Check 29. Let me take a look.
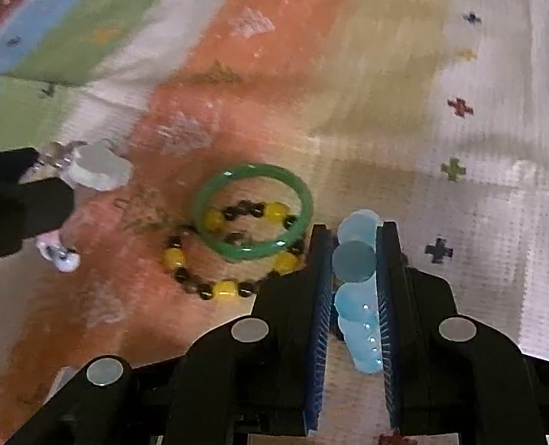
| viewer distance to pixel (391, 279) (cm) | 10 |
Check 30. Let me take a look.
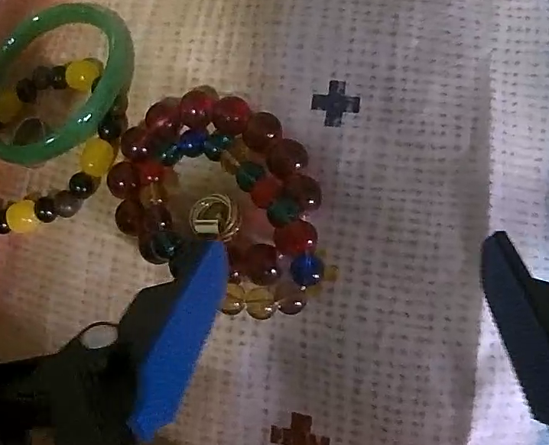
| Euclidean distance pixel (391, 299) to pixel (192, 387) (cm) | 7 |
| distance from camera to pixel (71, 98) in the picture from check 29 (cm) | 37 |
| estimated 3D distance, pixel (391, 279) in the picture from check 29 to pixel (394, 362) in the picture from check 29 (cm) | 2 |
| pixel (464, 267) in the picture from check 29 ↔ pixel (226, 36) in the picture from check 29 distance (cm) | 27 |
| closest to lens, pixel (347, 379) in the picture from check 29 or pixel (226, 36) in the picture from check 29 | pixel (347, 379) in the picture from check 29 |
